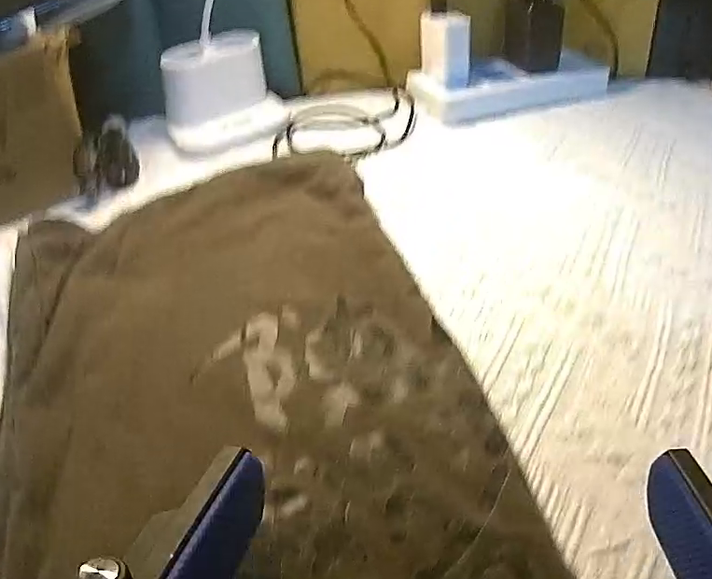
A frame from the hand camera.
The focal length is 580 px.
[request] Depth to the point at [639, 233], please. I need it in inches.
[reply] Around 13.0in
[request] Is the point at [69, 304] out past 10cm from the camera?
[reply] Yes
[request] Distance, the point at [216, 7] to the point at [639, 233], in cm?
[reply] Around 39.2cm
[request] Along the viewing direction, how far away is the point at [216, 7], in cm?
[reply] Around 45.2cm
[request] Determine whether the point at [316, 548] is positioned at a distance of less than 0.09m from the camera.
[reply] No
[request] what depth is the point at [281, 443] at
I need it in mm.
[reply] Around 218mm
